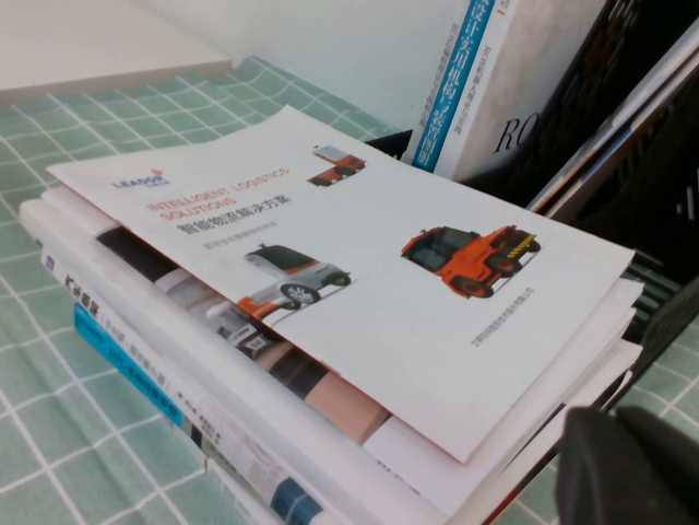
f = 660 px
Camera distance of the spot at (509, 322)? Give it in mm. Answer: 331 millimeters
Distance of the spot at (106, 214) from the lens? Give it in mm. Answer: 379 millimeters
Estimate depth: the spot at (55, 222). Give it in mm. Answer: 382 millimeters
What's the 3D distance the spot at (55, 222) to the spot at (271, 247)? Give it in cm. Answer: 12.8 centimeters
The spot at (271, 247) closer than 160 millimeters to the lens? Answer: no
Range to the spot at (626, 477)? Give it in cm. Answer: 8.7 centimeters
